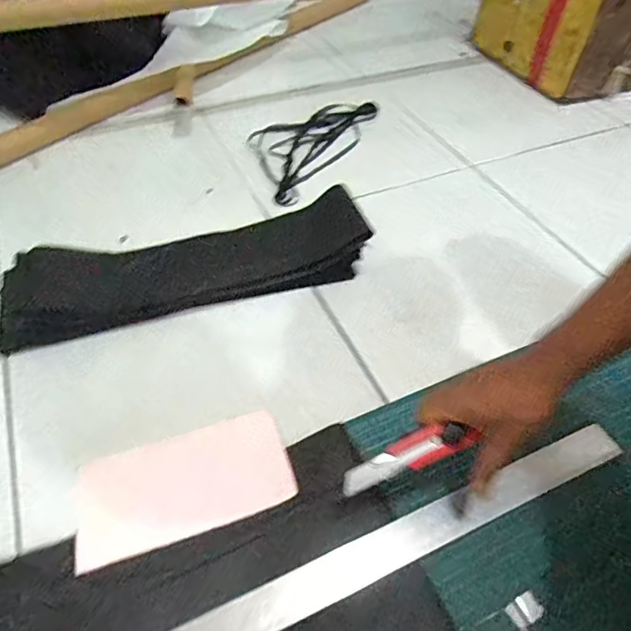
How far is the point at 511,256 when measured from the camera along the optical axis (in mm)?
746

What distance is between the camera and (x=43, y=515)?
47.6 centimetres

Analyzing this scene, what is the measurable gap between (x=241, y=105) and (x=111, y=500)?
2.836ft

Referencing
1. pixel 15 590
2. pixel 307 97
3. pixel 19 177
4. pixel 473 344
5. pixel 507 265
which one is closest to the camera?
pixel 15 590

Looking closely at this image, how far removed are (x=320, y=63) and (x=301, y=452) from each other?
0.961 metres

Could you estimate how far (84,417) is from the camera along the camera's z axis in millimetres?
544

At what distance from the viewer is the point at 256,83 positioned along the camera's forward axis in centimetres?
108.3

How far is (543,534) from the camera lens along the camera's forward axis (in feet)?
1.566

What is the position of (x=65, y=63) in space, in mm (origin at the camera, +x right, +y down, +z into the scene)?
(-508, -512, 990)

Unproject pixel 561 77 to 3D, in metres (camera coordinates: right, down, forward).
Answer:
(0.539, -0.523, 1.068)

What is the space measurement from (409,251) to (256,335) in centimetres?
26.8

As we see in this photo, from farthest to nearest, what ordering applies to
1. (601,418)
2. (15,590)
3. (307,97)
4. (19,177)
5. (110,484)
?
(307,97), (19,177), (601,418), (110,484), (15,590)

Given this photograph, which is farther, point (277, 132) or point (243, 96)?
point (243, 96)

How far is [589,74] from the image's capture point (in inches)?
41.55

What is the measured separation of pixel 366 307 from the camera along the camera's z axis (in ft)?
2.188

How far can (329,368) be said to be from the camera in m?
0.614

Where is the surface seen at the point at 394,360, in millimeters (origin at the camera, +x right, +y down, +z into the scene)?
(101, 58, 620)

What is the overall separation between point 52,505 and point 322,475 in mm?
270

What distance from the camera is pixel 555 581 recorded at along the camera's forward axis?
1.488 ft

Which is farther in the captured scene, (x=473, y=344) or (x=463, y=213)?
(x=463, y=213)

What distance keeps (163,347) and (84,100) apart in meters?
0.562

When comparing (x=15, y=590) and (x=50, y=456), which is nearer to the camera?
(x=15, y=590)

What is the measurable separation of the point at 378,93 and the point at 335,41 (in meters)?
0.237
